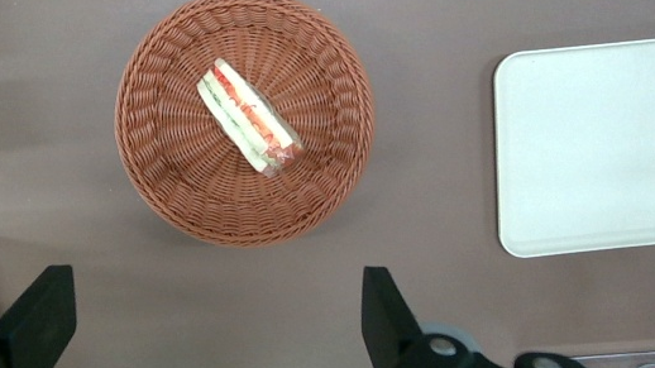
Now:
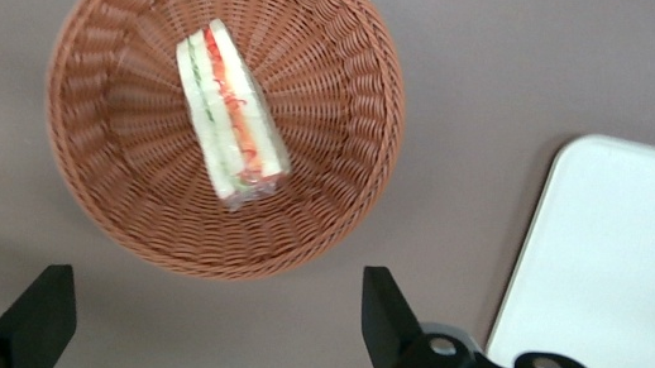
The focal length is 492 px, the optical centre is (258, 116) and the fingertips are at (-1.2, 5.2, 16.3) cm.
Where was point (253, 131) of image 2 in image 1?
[267, 121]
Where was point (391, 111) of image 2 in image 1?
[358, 82]
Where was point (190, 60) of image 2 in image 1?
[208, 91]
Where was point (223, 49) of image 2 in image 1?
[229, 77]
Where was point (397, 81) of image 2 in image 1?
[355, 59]
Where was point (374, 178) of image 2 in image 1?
[363, 132]
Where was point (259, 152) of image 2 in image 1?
[275, 133]
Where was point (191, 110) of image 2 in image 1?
[220, 123]
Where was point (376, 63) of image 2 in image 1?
[336, 52]
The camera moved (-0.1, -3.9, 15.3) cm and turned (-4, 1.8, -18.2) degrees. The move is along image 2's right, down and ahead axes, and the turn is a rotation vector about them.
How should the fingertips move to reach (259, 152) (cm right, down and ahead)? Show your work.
Match in image 1: (275, 133)
Lens distortion: small
Without the rotation = (275, 133) rotated by (4, -1.8, 18.2) degrees = (259, 101)
Parallax in y = 101 - 152 = -51 px
Pixels from centre = 101 - 116 = -15 px
Depth = (focal length · move down - pixels from centre · move ahead) / parallax = (492 · (-3.9) - (-15) · 15.3) / (-51) = (-1918.8 - (-229.5)) / (-51) = -1689.3 / (-51) = 33.1 cm
Right of the camera = (x - centre x) · depth / focal length = (259 - 258) · 33.1 / 492 = 0.1 cm
Down from the camera = (y - centre y) · depth / focal length = (152 - 116) · 33.1 / 492 = 2.4 cm
Offset = (right, down, depth) - fingertips = (0.1, 2.4, 33.1) - (-1.2, 5.2, 16.3) = (1.3, -2.8, 16.8) cm
Is that point where the fingertips would close? no
